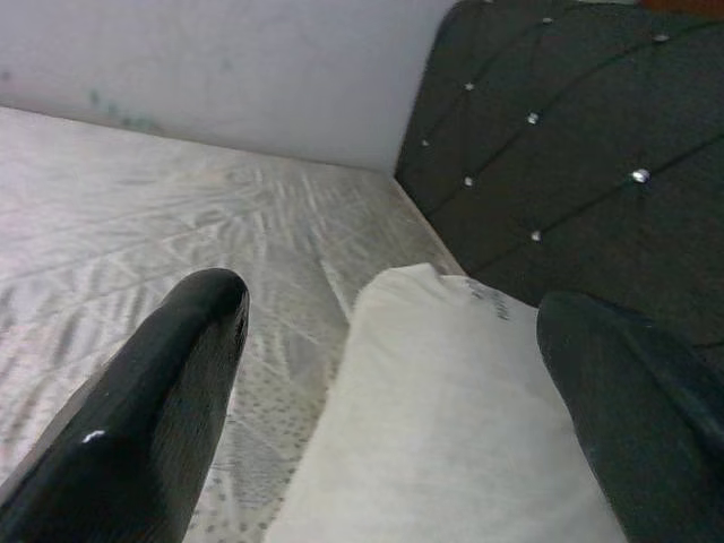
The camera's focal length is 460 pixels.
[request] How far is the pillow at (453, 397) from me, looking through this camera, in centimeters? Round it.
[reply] 46 cm
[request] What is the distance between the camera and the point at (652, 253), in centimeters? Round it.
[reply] 62 cm
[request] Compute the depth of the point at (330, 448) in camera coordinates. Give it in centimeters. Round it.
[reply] 43 cm
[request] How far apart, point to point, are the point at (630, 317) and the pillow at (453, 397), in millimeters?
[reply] 398 mm
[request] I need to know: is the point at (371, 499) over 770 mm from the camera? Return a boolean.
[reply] False
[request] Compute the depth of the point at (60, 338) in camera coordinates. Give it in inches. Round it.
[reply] 23 in
